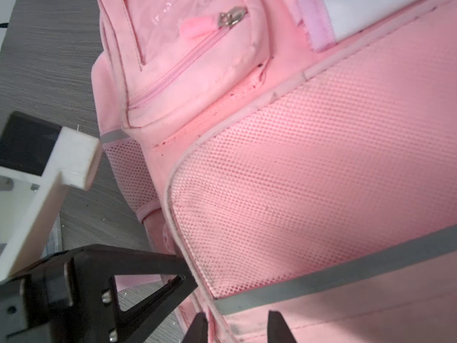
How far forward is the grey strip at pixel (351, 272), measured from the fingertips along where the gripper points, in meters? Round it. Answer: Approximately 0.03 meters.
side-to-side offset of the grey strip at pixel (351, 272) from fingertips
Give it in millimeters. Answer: My estimate is 57 millimeters to the right.
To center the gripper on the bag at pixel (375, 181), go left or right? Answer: Right, that's it.
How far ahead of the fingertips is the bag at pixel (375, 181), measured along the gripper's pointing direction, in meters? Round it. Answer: Roughly 0.04 meters.
